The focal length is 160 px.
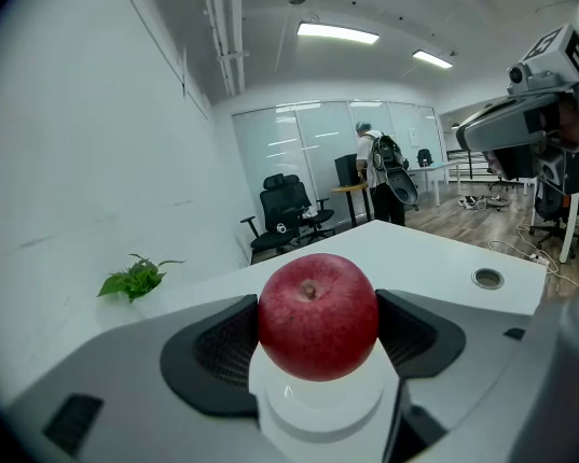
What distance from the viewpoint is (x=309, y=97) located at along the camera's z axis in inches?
93.86

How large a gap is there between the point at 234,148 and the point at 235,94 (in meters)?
0.97

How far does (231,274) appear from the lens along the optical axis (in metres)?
0.61

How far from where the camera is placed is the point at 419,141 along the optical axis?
116.16 inches

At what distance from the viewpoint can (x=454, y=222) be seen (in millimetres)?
1629

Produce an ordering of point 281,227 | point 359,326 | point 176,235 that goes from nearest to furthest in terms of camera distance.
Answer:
point 359,326 < point 176,235 < point 281,227

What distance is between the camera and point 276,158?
102.80 inches

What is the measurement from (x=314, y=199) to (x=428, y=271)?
2718 millimetres

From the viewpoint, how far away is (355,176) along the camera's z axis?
2279 millimetres

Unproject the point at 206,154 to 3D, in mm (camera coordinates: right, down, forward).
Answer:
(-927, -817, 1599)

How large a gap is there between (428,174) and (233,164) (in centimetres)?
460.1

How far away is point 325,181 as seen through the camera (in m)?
2.85

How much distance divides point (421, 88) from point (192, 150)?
5.61 meters

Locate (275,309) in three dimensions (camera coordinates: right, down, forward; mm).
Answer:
(-7, 35, 70)

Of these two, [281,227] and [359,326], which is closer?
[359,326]

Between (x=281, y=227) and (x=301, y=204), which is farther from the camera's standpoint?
(x=301, y=204)

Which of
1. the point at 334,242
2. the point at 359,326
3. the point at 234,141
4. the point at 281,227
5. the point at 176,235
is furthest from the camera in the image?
the point at 234,141

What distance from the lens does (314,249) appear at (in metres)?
0.59

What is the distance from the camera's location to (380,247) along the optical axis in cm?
45.1

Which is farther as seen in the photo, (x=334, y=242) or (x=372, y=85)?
(x=372, y=85)

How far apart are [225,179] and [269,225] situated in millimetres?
972

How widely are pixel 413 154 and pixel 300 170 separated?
9.621 ft

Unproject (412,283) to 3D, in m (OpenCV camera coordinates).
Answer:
(0.247, 0.114, 0.272)
